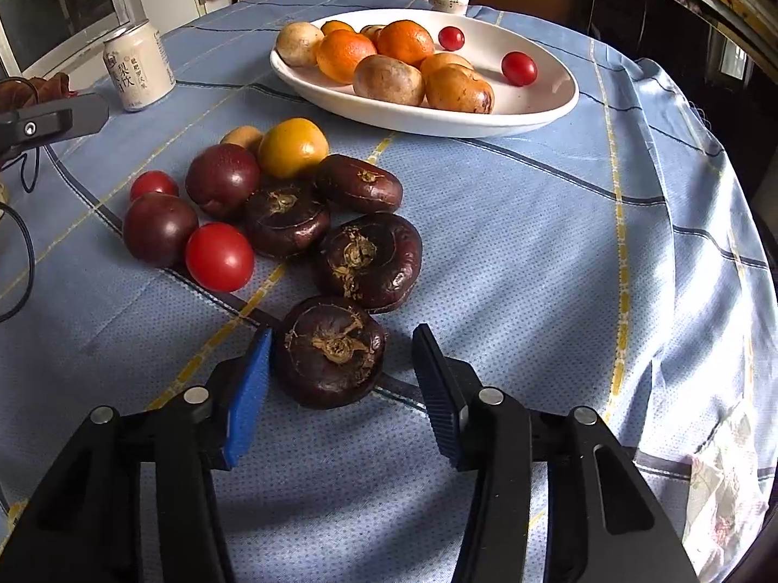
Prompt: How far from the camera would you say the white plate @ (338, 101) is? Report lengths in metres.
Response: 0.179

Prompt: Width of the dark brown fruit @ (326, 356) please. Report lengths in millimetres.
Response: 36

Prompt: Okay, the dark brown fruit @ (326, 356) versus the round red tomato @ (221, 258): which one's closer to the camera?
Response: dark brown fruit

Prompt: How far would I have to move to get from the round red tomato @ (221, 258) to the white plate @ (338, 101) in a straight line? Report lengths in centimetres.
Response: 11.1

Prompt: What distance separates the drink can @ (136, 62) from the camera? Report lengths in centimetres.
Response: 23.9

